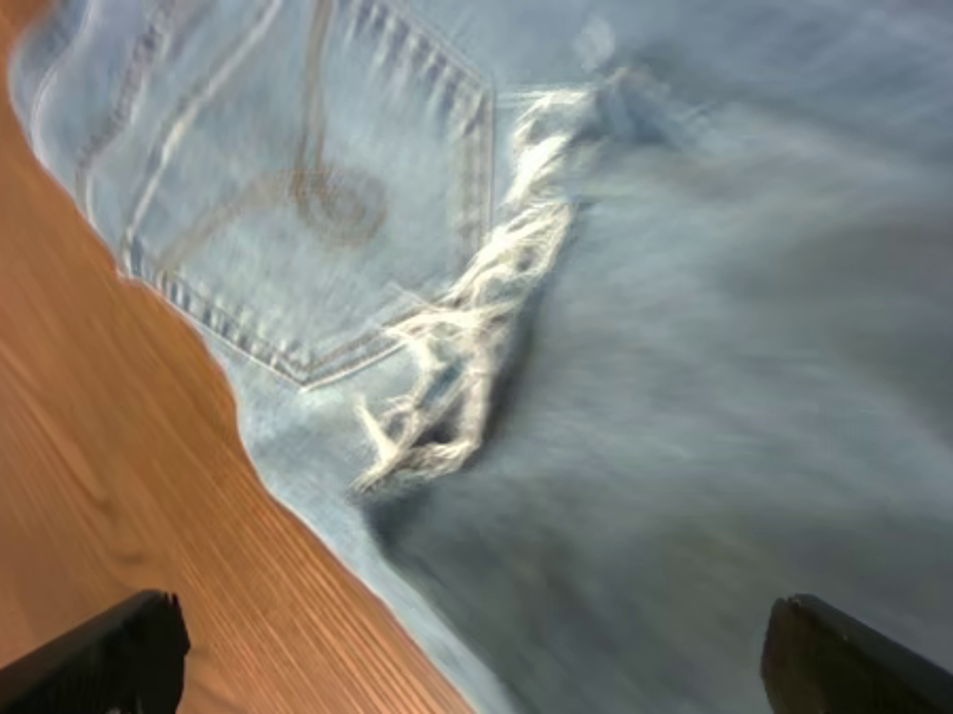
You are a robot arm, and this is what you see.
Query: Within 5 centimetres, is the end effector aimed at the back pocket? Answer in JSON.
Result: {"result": false}
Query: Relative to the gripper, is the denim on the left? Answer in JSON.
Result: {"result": false}
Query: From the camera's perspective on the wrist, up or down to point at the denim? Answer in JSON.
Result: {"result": "up"}
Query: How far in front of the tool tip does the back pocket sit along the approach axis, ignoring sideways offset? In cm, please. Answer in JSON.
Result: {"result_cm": 15.7}
